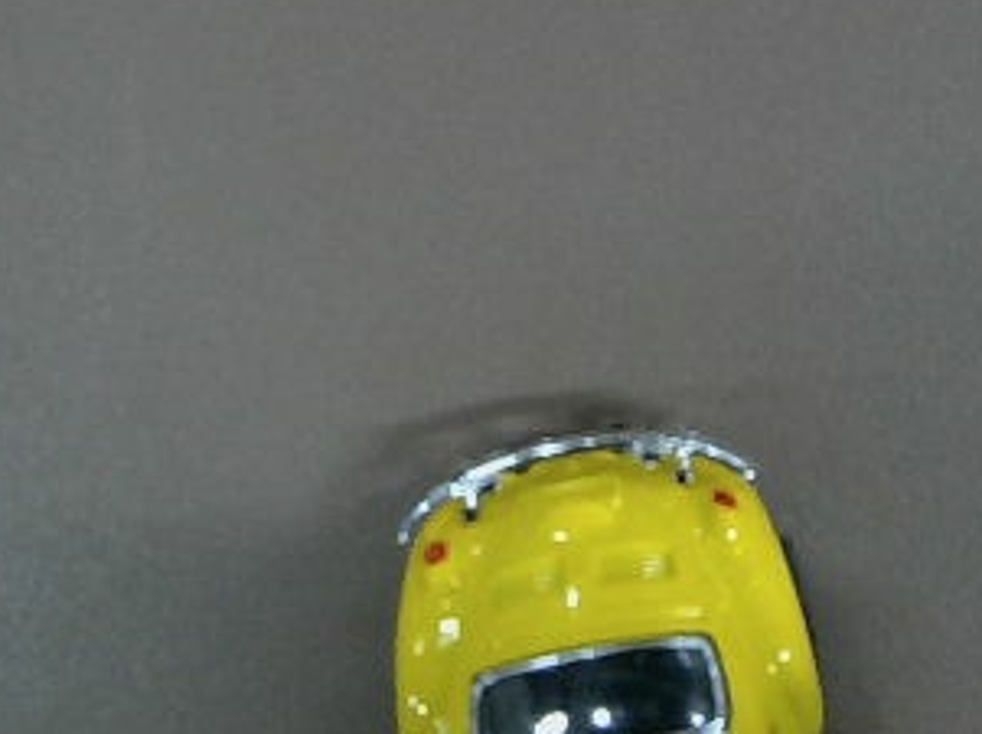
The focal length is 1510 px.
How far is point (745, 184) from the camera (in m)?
0.186
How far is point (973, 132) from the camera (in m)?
0.185
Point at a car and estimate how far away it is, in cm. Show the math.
Location: (605, 670)
Endpoints: (398, 730), (818, 672)
Size in the image = sqrt((818 - 398)^2 + (730 - 672)^2) = 424 px
Real size: about 4.6 cm
Distance = focal length * real size / size in the image = 1510 * 4.6 / 424 = 16.4 cm
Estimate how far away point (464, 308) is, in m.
0.187
